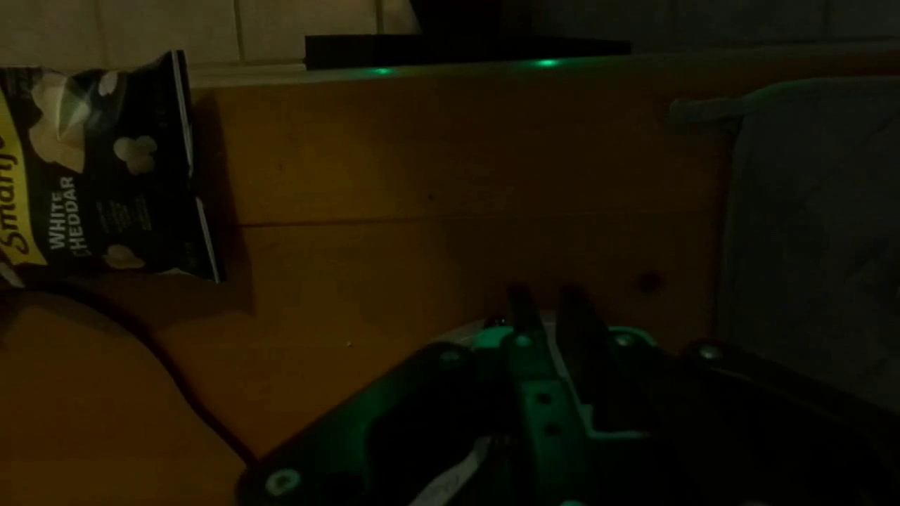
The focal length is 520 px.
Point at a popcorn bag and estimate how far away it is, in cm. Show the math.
Pixel: (106, 176)
Endpoints: (112, 70), (112, 269)
Size in the image = 269 − 70 = 199 px
True size ≈ 10.4 cm
Depth = focal length × true size / size in the image = 520 × 10.4 / 199 = 27.2 cm
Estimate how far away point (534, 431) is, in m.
0.09
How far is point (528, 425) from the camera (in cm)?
9.0
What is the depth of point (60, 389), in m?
0.34
